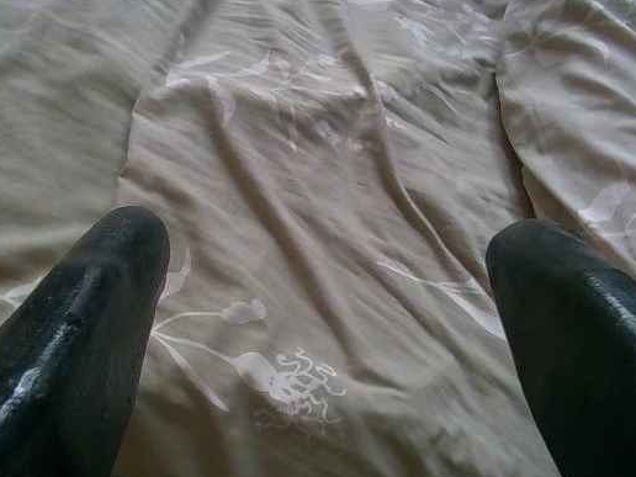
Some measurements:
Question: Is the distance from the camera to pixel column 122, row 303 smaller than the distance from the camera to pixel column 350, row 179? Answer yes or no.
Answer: Yes

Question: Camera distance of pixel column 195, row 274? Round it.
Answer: 34 cm

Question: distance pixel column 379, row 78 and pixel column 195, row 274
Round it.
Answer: 26 cm

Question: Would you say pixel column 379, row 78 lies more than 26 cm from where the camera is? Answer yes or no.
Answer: Yes

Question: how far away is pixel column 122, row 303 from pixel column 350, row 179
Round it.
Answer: 35 cm

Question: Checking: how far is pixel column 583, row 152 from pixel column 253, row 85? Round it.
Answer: 28 cm

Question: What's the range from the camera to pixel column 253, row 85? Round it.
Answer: 41 cm

